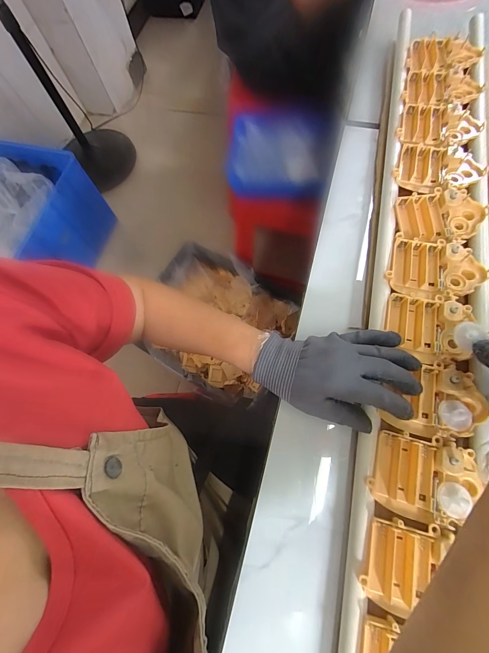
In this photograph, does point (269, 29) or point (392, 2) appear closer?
point (392, 2)

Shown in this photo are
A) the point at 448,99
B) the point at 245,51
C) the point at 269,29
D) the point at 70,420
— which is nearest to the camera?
the point at 70,420

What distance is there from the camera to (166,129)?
161.7cm

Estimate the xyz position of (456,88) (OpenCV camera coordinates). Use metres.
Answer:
(0.301, -0.337, 0.412)

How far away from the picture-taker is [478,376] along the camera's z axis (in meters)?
0.29

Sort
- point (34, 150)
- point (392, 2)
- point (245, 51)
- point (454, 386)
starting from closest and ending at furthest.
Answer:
point (454, 386), point (392, 2), point (245, 51), point (34, 150)

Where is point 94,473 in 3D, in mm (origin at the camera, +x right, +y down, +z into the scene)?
(-93, 91, 180)

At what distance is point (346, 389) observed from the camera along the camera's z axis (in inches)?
10.30

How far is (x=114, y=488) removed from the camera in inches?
7.40

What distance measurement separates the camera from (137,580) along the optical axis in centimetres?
16.5

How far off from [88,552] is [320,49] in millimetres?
1093

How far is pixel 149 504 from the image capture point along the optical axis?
0.21 metres

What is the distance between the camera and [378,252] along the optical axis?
0.35 m

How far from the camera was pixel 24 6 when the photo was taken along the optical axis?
117.9 cm

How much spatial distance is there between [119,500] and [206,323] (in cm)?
19.2

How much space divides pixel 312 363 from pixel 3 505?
23.5cm

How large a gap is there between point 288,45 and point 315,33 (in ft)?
0.26

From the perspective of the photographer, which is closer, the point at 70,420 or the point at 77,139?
the point at 70,420

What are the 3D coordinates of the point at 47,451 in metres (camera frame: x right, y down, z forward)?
(-0.111, 0.071, 0.164)

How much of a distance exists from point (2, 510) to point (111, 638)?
0.09m

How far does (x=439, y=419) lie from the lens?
278 millimetres

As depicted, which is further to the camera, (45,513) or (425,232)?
(425,232)

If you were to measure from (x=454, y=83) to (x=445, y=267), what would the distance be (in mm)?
302
